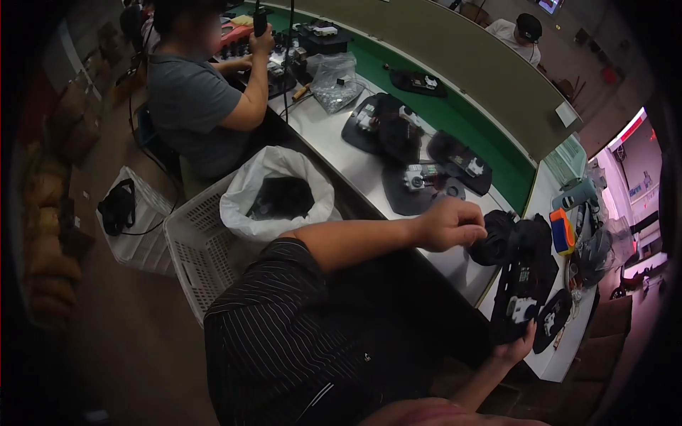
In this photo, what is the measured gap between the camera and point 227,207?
52.1 cm

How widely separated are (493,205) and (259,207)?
27.91 inches

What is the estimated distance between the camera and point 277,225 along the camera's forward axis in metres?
0.512

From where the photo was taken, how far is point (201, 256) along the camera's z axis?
2.510 feet

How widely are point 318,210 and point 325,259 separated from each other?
0.228m

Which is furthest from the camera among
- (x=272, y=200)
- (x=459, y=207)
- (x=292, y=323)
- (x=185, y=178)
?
(x=185, y=178)

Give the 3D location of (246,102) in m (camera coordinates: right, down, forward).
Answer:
(-0.268, -0.278, 0.520)

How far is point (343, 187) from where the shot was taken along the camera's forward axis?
0.677m

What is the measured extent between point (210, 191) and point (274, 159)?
0.265m

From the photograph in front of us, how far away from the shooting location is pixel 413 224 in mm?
299

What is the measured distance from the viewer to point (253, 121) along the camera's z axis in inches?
22.16

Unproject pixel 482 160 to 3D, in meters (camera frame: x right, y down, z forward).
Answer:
(0.415, -0.127, 0.549)

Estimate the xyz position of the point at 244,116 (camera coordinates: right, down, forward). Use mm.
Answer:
(-276, -243, 537)

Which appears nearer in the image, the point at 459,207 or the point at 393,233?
the point at 459,207

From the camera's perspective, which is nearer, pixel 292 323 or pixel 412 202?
pixel 292 323

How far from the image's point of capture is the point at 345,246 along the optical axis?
337 mm

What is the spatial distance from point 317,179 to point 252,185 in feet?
0.604

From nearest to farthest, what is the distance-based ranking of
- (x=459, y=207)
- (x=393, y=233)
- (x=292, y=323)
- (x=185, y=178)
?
(x=292, y=323) → (x=459, y=207) → (x=393, y=233) → (x=185, y=178)

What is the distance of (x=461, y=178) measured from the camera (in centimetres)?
53.3

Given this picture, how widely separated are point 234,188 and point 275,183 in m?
0.135

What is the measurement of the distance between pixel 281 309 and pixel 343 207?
48.6 cm

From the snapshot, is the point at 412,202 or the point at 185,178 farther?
the point at 185,178

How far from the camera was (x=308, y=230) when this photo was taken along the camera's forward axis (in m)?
0.357
